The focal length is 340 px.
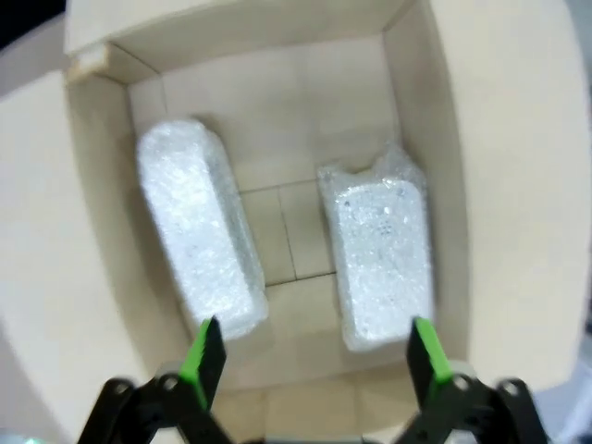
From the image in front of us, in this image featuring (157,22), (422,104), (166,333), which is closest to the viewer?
(157,22)

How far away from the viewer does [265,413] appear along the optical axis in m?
0.309

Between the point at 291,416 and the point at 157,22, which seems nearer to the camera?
the point at 157,22

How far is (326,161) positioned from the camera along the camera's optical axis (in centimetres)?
29.8

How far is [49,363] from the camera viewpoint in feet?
0.686

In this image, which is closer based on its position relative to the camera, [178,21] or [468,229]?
[178,21]

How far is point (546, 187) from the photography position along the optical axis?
194mm

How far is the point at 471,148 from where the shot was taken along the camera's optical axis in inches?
7.64

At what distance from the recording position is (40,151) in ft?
0.587

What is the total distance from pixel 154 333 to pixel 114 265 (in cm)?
7.5

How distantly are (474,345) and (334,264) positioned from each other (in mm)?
151

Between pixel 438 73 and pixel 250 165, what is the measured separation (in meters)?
0.178

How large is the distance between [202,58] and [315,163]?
0.141 metres

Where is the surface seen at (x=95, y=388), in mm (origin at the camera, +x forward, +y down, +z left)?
(221, 132, 166)

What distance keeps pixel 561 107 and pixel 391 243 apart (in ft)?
0.577

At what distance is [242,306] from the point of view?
0.809 feet

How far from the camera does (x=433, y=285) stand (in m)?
0.290

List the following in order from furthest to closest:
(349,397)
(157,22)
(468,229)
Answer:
(349,397), (468,229), (157,22)

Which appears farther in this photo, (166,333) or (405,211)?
(166,333)

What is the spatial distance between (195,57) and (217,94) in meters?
0.041

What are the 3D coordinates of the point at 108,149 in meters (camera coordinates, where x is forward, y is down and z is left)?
(0.234, -0.064, 0.149)

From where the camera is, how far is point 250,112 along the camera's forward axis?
0.286m

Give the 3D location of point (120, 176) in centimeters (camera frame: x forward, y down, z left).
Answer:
(25.1, -4.4, 14.6)
